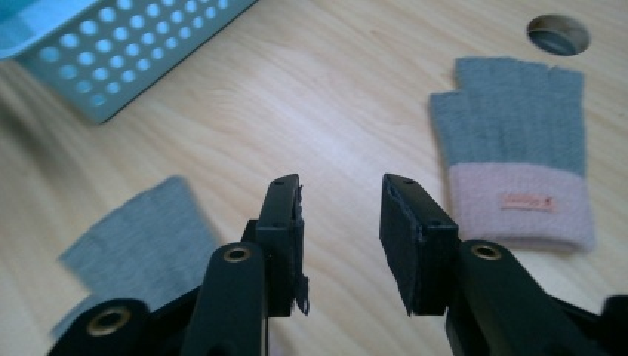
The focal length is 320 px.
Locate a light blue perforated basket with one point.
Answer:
(135,51)

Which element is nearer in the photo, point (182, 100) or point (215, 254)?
point (215, 254)

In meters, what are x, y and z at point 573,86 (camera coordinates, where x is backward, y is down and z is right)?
(-0.252, -0.072, 0.205)

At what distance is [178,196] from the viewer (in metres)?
0.230

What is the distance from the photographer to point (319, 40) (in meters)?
0.296

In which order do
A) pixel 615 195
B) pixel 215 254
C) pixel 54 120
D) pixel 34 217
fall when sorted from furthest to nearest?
pixel 54 120 > pixel 34 217 > pixel 615 195 > pixel 215 254

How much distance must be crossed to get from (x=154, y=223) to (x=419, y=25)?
0.280 metres

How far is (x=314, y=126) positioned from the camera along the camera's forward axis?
254 millimetres

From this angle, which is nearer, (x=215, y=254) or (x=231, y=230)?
(x=215, y=254)

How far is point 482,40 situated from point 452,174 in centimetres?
14.5

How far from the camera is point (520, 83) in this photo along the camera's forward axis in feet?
0.825

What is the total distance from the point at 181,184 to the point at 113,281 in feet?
0.248

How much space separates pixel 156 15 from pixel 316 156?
16.5 cm

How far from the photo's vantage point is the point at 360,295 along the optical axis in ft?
0.652

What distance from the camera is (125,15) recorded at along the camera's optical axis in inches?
9.02

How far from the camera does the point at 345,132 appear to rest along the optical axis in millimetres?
250

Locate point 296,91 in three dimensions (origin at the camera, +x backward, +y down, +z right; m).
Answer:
(-0.271, -0.073, -0.014)

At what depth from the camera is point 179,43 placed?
0.277m
